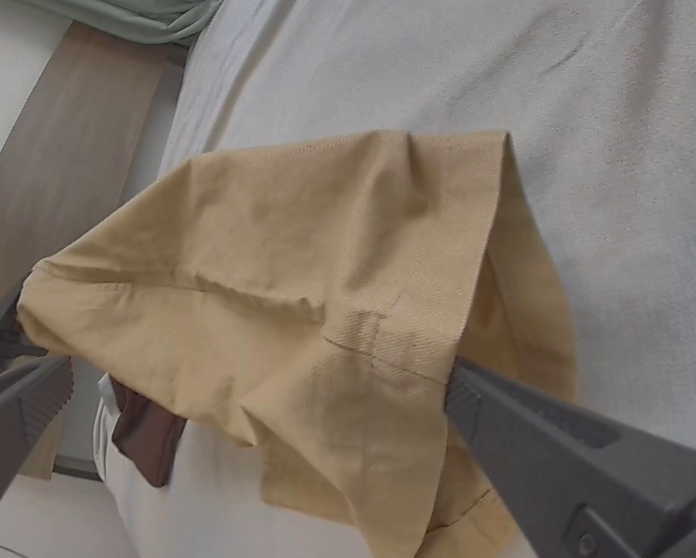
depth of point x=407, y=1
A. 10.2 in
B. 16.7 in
A. 10.2 in
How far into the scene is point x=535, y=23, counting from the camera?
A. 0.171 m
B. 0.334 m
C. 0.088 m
A. 0.171 m
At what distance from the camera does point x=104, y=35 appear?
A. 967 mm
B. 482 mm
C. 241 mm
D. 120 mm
A. 967 mm
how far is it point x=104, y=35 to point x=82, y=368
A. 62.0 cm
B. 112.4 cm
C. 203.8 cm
B. 112.4 cm
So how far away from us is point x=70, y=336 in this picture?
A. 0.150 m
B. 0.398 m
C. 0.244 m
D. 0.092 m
C. 0.244 m
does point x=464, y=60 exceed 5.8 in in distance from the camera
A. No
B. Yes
B. Yes
